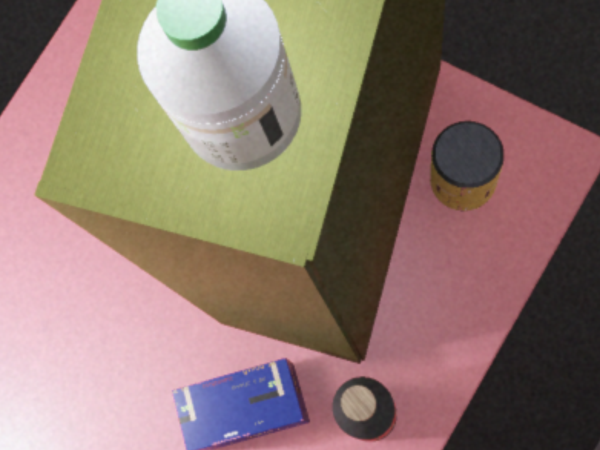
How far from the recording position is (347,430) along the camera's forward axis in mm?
976

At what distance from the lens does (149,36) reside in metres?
0.466

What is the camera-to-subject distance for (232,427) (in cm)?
106.1

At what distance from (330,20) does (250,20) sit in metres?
0.126

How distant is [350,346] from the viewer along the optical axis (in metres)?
0.954

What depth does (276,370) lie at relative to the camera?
1.069 meters

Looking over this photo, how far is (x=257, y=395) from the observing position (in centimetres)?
106.6

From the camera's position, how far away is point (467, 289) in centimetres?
114.1

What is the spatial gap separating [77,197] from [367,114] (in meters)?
0.189

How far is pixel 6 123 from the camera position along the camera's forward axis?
1248 mm

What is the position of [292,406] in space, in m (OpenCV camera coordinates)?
(-0.009, 0.190, 1.059)

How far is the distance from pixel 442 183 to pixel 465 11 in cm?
101.9

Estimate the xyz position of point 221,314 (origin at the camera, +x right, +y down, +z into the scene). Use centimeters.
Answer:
(-8.0, 9.1, 101.6)

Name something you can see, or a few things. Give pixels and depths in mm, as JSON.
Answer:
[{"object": "box", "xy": [240, 406], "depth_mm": 1065}, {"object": "can", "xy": [465, 165], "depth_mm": 1059}, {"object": "bottle", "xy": [364, 409], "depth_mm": 897}]

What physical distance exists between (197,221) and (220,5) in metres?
0.161
